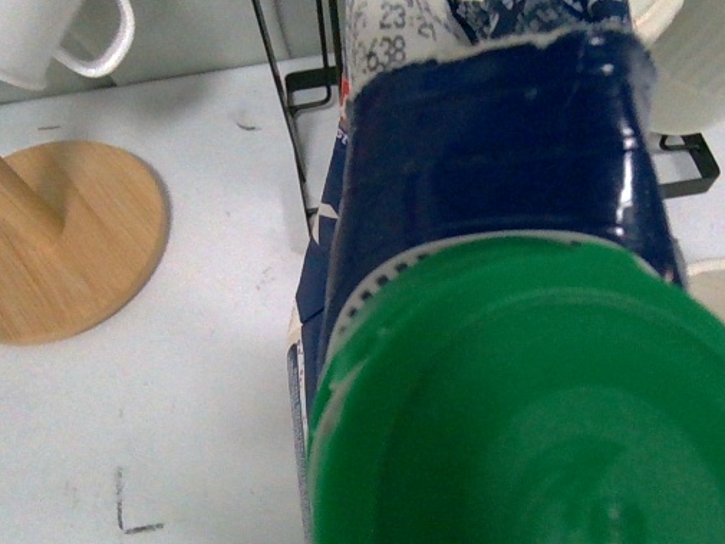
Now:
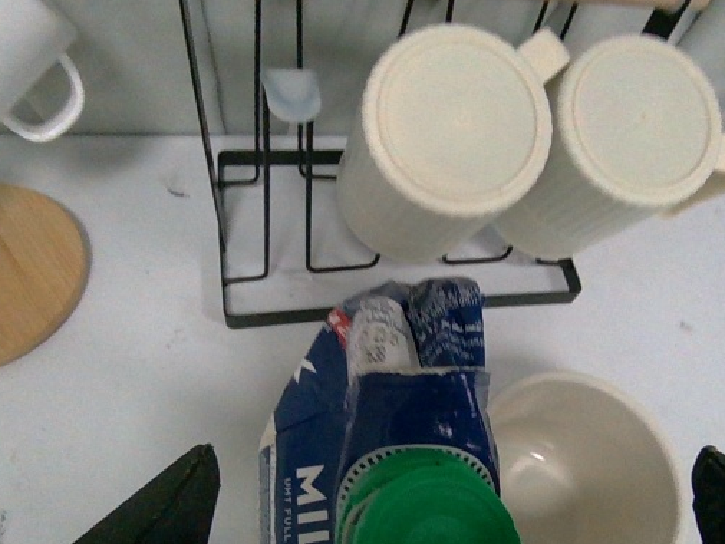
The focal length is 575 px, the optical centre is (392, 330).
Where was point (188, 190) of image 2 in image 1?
[260, 122]
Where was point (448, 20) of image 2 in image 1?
out of view
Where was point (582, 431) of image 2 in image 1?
out of view
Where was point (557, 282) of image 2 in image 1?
[687, 169]
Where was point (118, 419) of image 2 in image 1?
[217, 368]
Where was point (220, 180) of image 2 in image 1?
[290, 104]
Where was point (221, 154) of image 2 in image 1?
[289, 76]
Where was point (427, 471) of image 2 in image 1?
moved
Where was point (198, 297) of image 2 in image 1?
[284, 233]
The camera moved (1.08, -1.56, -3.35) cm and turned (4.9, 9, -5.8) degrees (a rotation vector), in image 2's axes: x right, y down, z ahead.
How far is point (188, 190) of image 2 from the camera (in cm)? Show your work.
Match in image 1: (260, 122)
Lens distortion: small
With the camera's turn undone = (260, 122) rotated by (-4.9, -9, 5.8) degrees = (186, 151)
Disparity in y = 151 - 190 = -39 px
Pixels from centre = 151 - 330 = -179 px
Depth = (focal length * move down - pixels from centre * move ahead) / disparity = (575 * (-1.56) - (-179) * (-3.35)) / (-39) = (-897 - 599.65) / (-39) = -1496.65 / (-39) = 38.4 cm
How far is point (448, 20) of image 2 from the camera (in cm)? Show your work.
Match in image 1: out of view, so can't triangulate
Depth by eye: about 29.1 cm
